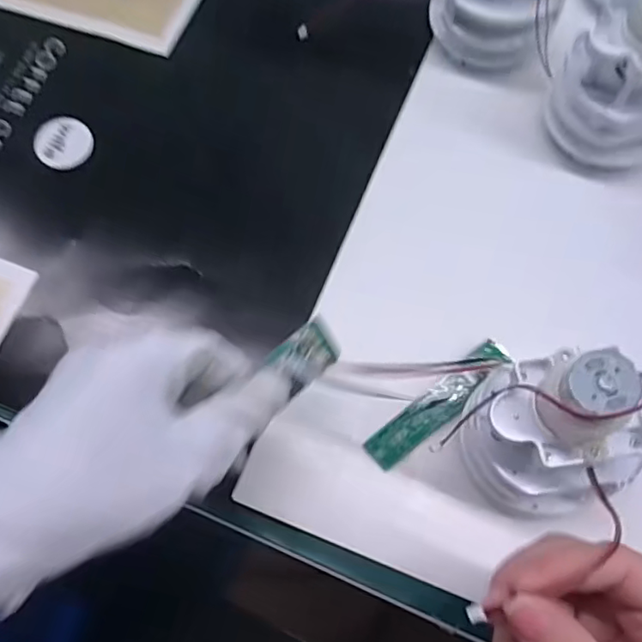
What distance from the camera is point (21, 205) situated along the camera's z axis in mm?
342

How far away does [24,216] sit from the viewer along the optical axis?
33.8cm

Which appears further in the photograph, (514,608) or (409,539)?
(409,539)

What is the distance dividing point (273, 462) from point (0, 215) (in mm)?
221

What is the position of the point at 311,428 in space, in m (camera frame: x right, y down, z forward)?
(-0.006, 0.054, 0.276)

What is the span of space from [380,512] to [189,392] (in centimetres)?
11.7

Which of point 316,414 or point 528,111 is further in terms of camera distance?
point 528,111

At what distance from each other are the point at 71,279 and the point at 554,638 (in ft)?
0.939

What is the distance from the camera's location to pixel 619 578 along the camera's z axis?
6.88 inches

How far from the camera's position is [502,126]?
37.4 cm

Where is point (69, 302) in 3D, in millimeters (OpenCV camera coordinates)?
(-139, -8, 313)

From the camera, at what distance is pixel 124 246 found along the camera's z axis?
332 mm

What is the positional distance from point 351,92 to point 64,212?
0.181 m

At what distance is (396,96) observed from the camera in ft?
1.192

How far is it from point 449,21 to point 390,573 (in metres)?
0.298

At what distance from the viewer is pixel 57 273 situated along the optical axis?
0.320m

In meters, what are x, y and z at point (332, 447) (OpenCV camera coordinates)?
(0.005, 0.063, 0.275)

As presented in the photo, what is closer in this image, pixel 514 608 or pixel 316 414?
pixel 514 608

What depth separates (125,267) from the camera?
0.325 meters

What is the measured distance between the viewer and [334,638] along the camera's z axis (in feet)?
1.274

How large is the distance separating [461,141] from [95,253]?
228 millimetres

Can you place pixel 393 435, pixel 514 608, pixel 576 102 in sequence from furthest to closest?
1. pixel 576 102
2. pixel 393 435
3. pixel 514 608

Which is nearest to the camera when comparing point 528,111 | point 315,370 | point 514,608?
point 514,608
